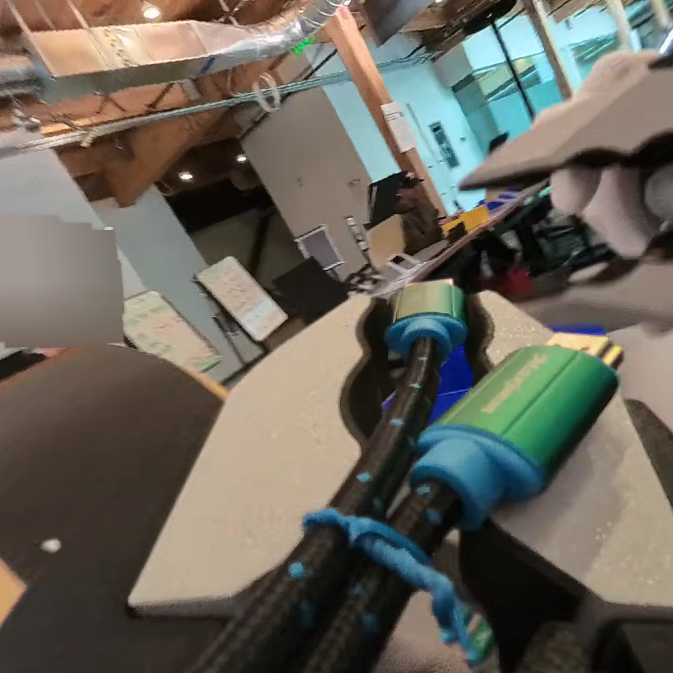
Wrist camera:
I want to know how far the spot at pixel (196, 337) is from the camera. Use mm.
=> Roughly 1907 mm
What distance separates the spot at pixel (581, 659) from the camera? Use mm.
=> Roughly 52 mm
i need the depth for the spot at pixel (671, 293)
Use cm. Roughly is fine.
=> Roughly 15 cm
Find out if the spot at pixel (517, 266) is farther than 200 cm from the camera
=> Yes
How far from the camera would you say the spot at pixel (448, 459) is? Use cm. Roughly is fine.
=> Roughly 7 cm
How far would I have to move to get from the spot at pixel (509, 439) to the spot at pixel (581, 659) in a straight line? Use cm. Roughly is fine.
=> Roughly 3 cm
